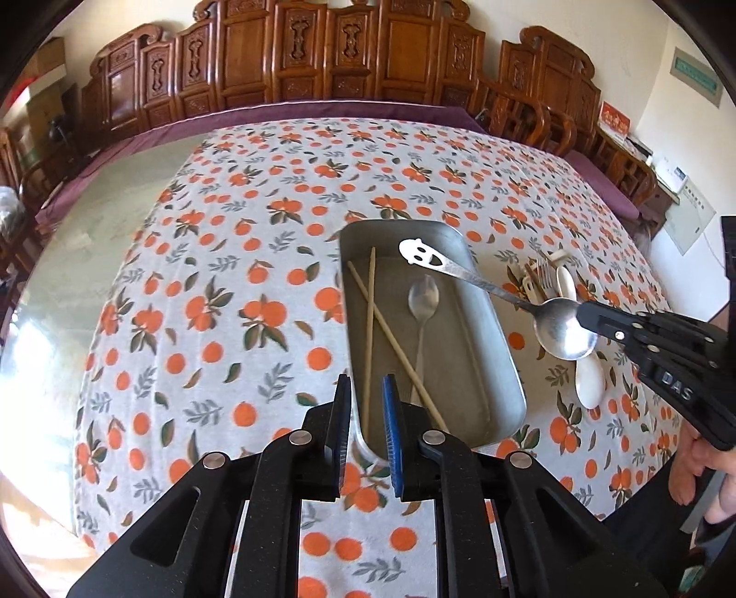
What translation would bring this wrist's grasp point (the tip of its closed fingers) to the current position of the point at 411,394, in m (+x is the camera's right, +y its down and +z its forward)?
(0.037, 0.034, 0.099)

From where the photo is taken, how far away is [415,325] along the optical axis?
10.40 inches

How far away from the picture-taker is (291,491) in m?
0.058

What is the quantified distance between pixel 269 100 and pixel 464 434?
4.457 feet

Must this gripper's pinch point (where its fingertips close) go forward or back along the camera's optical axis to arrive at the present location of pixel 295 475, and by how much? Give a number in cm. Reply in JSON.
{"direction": "back", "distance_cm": 6.5}

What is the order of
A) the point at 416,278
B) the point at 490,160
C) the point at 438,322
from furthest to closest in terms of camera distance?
the point at 490,160, the point at 416,278, the point at 438,322

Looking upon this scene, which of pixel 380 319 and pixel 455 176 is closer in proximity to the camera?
pixel 380 319

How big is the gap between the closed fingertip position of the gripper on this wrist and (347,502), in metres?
0.120

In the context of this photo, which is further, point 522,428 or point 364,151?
point 364,151

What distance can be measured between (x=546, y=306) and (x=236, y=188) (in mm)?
424

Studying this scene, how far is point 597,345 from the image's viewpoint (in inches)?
10.77

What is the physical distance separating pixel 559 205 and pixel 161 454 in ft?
2.328

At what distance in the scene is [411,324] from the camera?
26.4cm

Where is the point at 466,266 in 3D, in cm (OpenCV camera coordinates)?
(9.4, -4.5, 25.8)

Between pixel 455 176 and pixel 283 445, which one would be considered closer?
pixel 283 445

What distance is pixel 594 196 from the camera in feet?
1.711

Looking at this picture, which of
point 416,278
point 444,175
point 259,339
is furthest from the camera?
point 444,175

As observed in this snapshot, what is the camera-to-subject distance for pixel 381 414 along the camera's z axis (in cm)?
21.8

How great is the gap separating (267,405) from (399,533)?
0.487 ft

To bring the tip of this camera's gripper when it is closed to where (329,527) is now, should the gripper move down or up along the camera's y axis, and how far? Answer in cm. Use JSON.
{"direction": "down", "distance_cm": 12.6}

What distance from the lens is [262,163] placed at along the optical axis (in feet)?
1.346

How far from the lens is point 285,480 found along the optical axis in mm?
60

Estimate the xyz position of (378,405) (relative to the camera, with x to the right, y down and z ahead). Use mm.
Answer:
(9, 75, 222)

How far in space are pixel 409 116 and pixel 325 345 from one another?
100.9cm

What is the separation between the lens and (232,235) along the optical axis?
313mm

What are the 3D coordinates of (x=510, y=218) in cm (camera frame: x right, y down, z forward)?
(22.3, -14.7, 38.3)

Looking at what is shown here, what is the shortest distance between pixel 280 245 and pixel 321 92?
1082 mm
